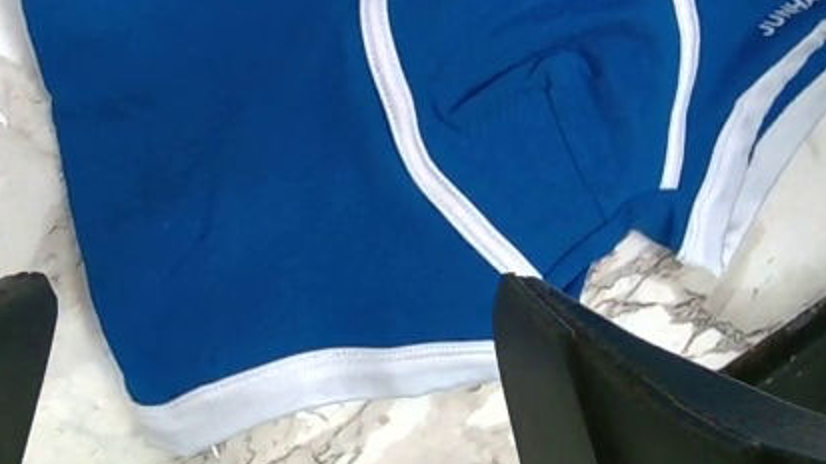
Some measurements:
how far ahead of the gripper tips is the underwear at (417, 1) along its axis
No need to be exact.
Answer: 12 cm
